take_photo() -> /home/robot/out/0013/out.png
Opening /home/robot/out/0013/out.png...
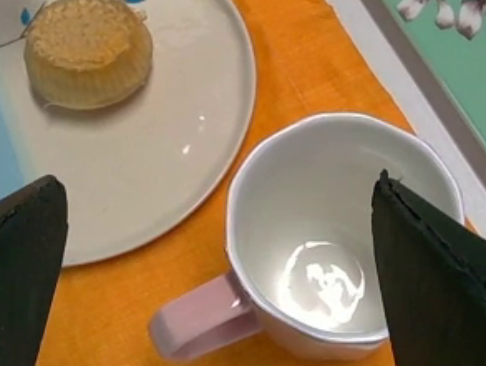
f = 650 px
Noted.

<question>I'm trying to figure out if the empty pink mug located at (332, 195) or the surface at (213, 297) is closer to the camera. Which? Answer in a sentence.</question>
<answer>Out of the empty pink mug located at (332, 195) and the surface at (213, 297), closest to the camera is the surface at (213, 297).</answer>
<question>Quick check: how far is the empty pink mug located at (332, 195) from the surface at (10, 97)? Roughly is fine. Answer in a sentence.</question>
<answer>The vector from the empty pink mug located at (332, 195) to the surface at (10, 97) has a length of 196 mm.</answer>
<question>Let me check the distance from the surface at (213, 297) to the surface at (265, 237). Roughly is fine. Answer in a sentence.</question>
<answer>The surface at (265, 237) lies at a distance from the surface at (213, 297) of about 64 mm.</answer>
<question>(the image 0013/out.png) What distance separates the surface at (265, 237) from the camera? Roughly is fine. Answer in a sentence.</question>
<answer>The distance between the camera and the surface at (265, 237) comes out to 290 mm.</answer>
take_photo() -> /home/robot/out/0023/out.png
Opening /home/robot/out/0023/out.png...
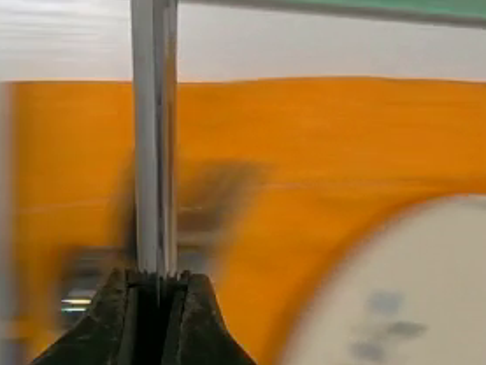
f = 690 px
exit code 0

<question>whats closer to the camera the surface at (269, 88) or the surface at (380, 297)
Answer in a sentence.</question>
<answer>Out of the surface at (269, 88) and the surface at (380, 297), closest to the camera is the surface at (269, 88).</answer>
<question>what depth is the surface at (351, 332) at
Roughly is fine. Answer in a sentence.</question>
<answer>Relative to the camera, the surface at (351, 332) sits at a depth of 318 mm.</answer>
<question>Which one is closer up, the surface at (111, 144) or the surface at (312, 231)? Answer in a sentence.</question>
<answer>Between the surface at (111, 144) and the surface at (312, 231), the lens is nearest to the surface at (111, 144).</answer>
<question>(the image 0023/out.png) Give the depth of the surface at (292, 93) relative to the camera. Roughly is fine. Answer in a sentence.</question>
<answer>The surface at (292, 93) lies at roughly 279 mm from the camera.</answer>
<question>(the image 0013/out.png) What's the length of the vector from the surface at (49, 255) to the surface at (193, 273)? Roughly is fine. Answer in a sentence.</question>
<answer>The direct distance between the surface at (49, 255) and the surface at (193, 273) works out to 197 mm.</answer>
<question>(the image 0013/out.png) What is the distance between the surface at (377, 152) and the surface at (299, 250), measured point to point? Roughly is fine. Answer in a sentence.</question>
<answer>Measured point to point, the surface at (377, 152) and the surface at (299, 250) are 84 mm apart.</answer>
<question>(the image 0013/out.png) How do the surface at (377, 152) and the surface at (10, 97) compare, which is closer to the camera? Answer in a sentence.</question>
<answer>Checking the surface at (377, 152) against the surface at (10, 97), the one with less depth is the surface at (377, 152).</answer>
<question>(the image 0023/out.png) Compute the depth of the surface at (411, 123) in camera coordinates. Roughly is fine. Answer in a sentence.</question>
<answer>The distance from the camera to the surface at (411, 123) is 311 mm.</answer>
